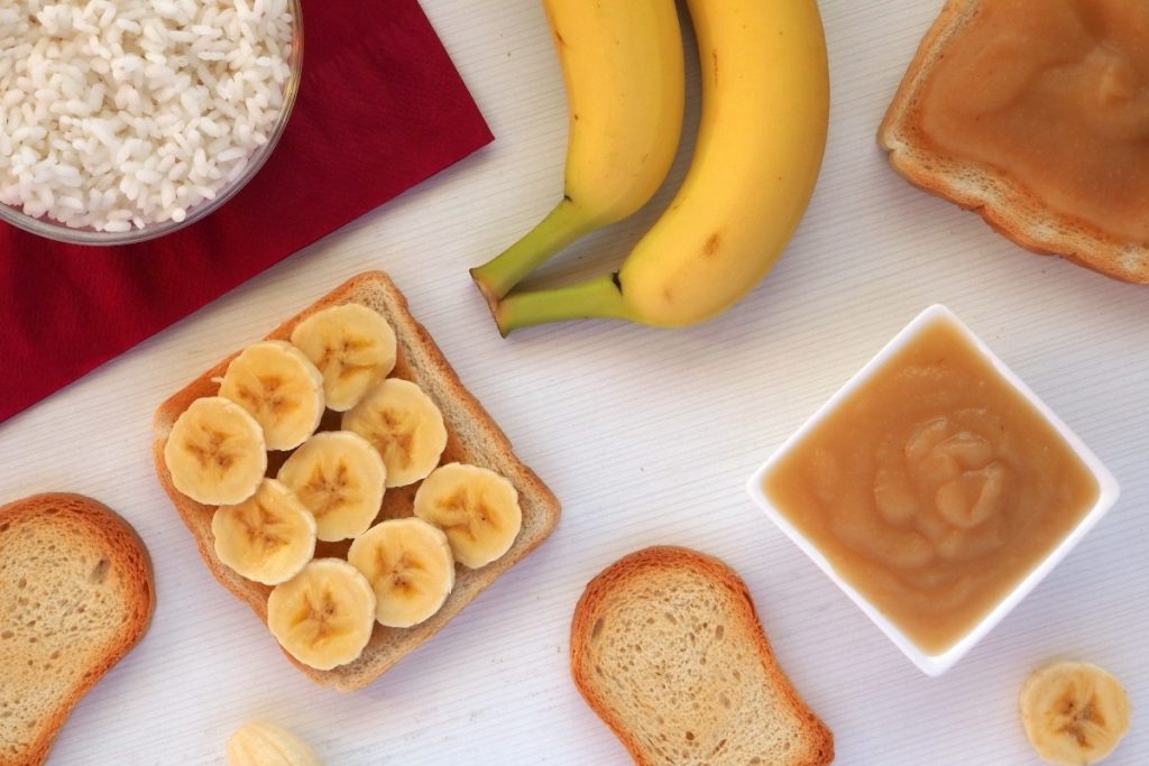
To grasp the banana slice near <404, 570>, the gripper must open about 0.034 m.
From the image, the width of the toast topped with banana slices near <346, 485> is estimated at 0.100 m.
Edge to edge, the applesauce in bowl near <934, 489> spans 0.083 m.
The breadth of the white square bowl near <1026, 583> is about 0.084 m.
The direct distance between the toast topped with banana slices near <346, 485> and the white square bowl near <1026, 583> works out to 0.215 m.
